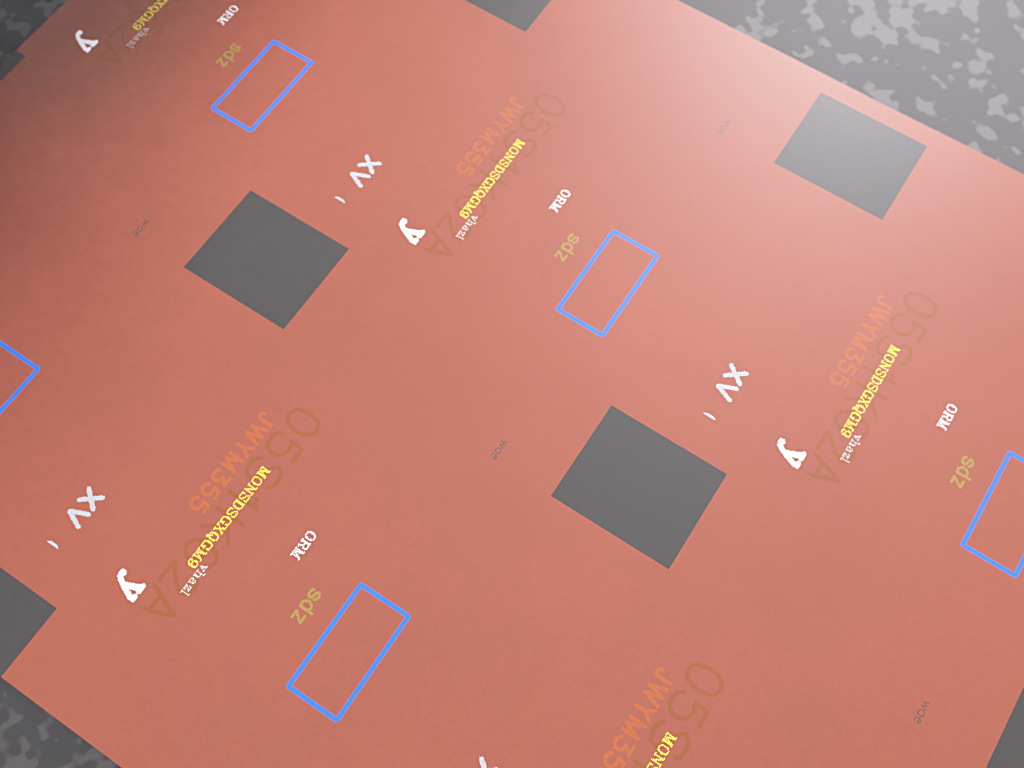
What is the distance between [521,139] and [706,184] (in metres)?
0.04

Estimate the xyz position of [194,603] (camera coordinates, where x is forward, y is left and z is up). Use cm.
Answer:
(18.0, 4.9, -3.4)

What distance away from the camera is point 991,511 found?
18.6 centimetres

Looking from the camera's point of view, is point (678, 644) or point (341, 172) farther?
point (341, 172)

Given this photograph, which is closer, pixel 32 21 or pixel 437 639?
pixel 437 639

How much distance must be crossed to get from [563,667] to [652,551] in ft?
0.08

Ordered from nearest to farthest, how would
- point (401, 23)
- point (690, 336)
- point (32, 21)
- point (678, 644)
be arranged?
point (678, 644) → point (690, 336) → point (401, 23) → point (32, 21)

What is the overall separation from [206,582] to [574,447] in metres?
0.06

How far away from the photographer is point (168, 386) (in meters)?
0.19

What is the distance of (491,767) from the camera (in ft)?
0.56

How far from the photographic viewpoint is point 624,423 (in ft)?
0.63

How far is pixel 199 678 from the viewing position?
17.5cm

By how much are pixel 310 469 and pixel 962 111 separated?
0.15 metres

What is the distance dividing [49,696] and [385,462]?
61mm

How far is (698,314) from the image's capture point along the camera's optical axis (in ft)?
0.66

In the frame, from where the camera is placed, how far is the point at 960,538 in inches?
7.26

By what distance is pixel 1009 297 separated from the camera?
0.661ft

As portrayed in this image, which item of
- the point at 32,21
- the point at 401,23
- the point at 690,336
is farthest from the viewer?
the point at 32,21

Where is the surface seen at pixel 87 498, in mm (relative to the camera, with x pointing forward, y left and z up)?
(186, 68, -18)

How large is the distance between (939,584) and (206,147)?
0.15m

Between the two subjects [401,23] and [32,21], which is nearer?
[401,23]

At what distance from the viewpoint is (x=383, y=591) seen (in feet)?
0.59

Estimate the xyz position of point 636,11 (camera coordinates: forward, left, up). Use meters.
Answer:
(0.225, -0.024, 0.072)
